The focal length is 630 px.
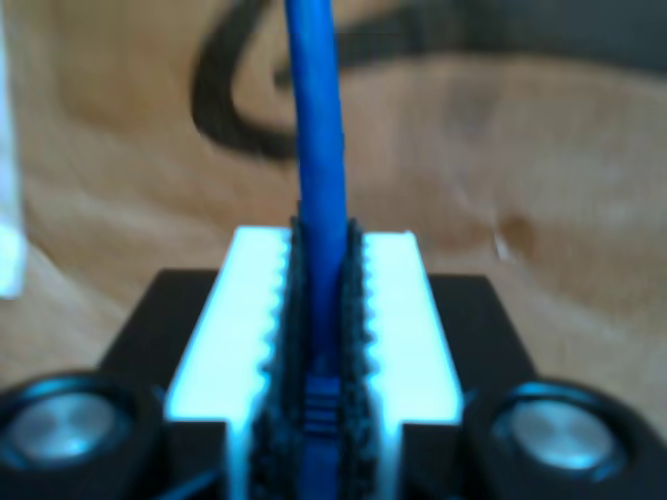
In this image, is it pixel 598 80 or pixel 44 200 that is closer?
pixel 598 80

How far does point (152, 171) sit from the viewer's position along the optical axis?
0.26 m

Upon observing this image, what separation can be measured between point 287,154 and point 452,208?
0.07m

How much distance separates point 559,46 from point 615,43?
0.054 feet

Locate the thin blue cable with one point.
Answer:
(316, 156)

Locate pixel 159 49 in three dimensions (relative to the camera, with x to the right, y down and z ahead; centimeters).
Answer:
(-6.9, -7.6, 24.3)

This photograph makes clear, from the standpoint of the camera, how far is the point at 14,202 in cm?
28.5

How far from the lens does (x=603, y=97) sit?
0.20 meters

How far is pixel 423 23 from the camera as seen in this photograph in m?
0.21

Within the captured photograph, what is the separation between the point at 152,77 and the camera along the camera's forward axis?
0.25 m

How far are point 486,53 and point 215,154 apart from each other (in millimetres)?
110

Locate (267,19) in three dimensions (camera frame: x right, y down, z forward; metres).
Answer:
(-0.026, -0.082, 0.228)

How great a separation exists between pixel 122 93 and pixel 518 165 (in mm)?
156

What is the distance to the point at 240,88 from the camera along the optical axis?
0.786 feet

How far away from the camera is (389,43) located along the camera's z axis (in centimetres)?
21.5

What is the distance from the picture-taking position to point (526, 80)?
0.21 meters

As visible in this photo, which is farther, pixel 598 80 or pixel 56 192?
pixel 56 192
